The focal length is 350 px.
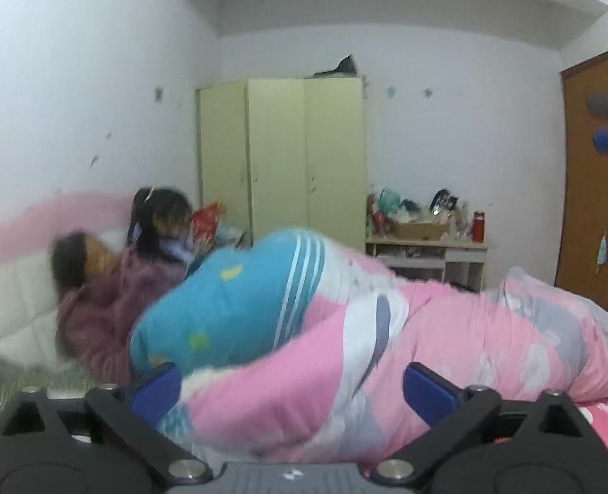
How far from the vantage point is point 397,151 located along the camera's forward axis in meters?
2.190

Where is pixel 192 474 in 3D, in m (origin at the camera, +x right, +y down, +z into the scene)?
(-0.021, 0.042, 0.053)

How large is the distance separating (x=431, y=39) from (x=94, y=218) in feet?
7.538

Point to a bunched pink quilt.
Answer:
[478, 339]

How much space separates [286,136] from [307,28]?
93.6 cm

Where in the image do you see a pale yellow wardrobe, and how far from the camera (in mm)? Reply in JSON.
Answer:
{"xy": [284, 159], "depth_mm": 1957}

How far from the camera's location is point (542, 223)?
2.068 metres

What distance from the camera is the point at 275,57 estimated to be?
2.182 m

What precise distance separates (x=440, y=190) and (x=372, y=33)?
3.857 ft

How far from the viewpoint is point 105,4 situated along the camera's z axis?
107.5cm

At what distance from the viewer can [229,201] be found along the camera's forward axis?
6.421 ft

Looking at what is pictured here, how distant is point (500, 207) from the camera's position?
6.957ft

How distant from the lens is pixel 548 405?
0.234 feet

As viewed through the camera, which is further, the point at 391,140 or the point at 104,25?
the point at 391,140

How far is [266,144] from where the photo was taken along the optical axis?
6.311ft

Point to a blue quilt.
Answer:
(223, 310)

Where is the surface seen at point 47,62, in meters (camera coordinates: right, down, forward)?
(-0.896, -0.689, 0.872)

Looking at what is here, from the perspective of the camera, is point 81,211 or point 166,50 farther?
point 166,50

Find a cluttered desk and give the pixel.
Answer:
(426,244)

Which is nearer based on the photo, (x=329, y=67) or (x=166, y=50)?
(x=166, y=50)

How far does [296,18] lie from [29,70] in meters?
1.867

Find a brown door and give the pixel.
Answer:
[596, 183]
